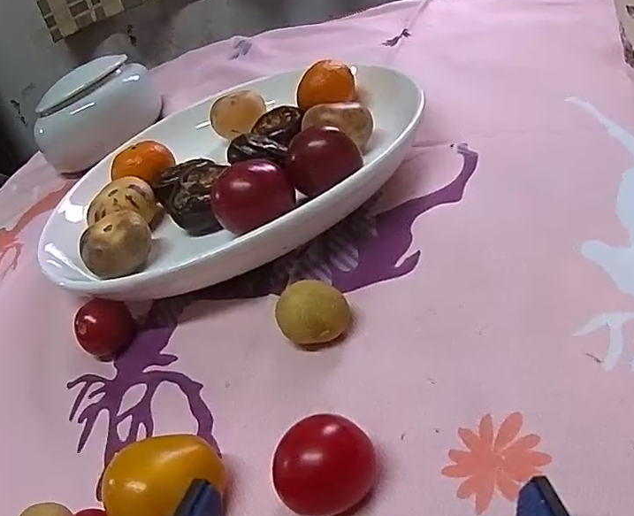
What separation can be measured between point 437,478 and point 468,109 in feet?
0.84

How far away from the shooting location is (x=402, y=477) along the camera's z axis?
0.16 meters

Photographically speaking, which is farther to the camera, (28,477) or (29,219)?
(29,219)

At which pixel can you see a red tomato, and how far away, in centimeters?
(322, 465), 14.6 centimeters

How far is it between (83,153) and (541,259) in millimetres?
442

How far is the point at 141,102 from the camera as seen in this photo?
0.51 meters

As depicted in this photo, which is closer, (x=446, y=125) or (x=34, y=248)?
(x=446, y=125)

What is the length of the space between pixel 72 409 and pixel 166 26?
44.06 inches

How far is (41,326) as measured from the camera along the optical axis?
0.31 metres

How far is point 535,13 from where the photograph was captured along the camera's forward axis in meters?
0.45

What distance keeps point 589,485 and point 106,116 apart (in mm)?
496

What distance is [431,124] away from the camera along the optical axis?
335mm

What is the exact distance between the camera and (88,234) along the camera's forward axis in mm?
286

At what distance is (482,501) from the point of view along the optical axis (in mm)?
141

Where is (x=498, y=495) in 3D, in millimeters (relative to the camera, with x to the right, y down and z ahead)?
(53, 68, 141)

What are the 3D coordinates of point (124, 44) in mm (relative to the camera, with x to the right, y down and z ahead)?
(-472, -530, 1200)

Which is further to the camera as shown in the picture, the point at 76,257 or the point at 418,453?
the point at 76,257

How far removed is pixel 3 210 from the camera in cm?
51.1
